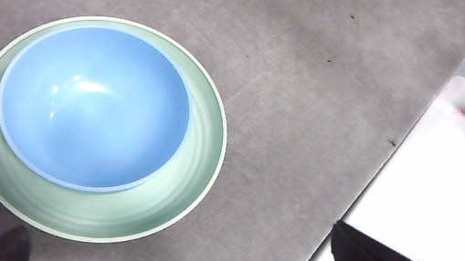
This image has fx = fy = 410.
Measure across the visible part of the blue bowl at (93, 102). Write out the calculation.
Physical size ~ 13.0 cm
Edges: (30, 45), (155, 170)
Size in the image = sqrt((155 - 30)**2 + (170 - 45)**2) = 177 px
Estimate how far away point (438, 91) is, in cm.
46.1
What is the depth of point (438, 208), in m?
0.394
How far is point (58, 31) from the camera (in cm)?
31.6
